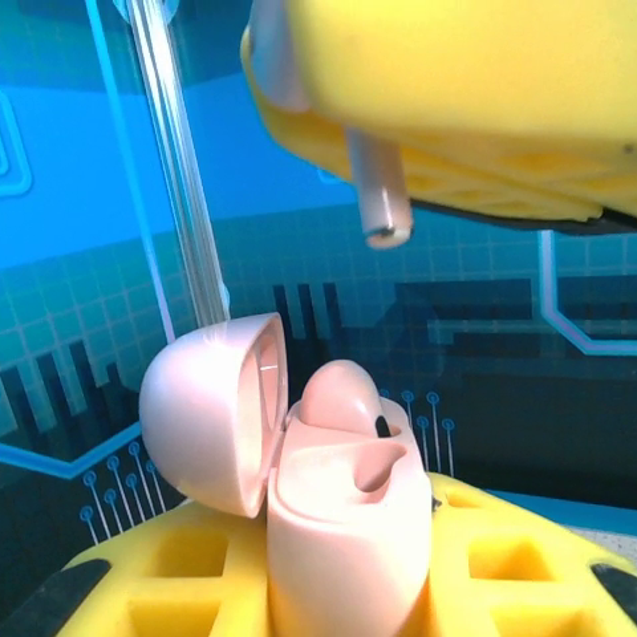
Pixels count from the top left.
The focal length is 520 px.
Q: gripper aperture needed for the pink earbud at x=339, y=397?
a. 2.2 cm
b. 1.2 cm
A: b
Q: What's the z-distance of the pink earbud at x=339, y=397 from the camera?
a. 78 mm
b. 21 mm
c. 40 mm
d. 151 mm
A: a
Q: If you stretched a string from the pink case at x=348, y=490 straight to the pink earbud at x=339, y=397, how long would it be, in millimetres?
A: 16 mm
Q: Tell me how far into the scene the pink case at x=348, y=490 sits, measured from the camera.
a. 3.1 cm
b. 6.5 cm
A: b
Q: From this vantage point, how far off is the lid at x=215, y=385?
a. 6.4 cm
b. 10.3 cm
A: a
